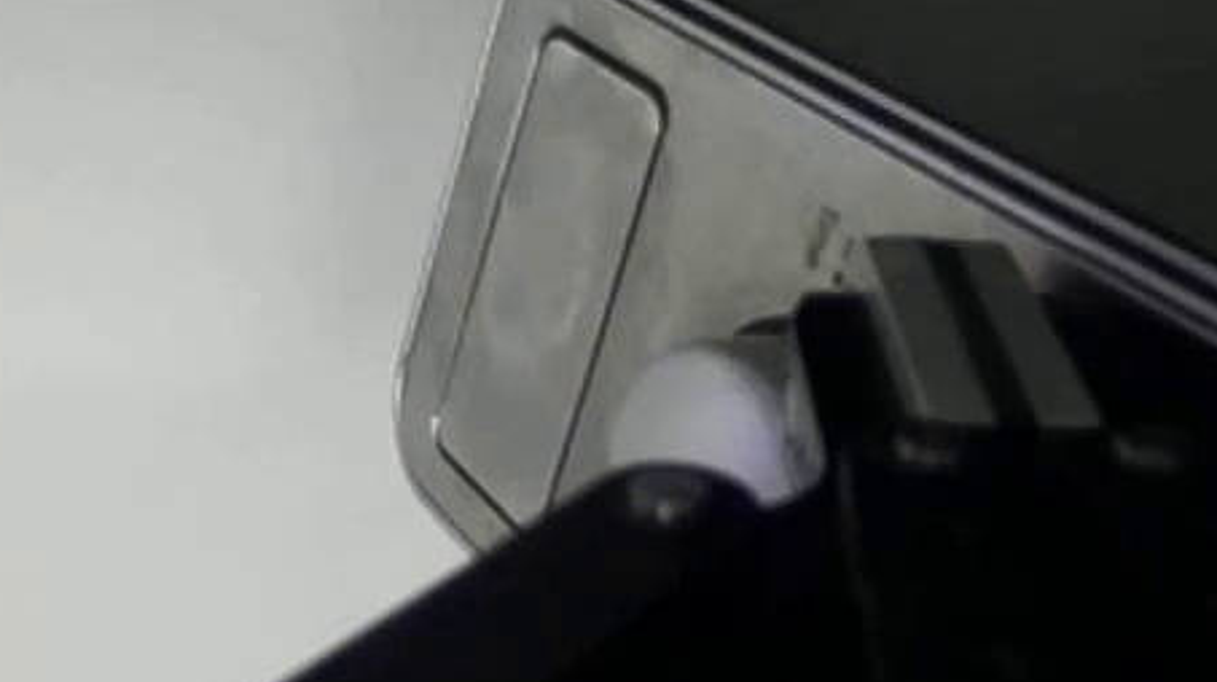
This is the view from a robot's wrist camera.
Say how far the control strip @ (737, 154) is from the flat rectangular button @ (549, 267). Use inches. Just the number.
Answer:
1.4
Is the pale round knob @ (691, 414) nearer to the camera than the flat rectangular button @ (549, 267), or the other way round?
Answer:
pale round knob
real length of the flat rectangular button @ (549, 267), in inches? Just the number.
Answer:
2.3
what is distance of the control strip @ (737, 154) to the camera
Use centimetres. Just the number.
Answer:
20.3
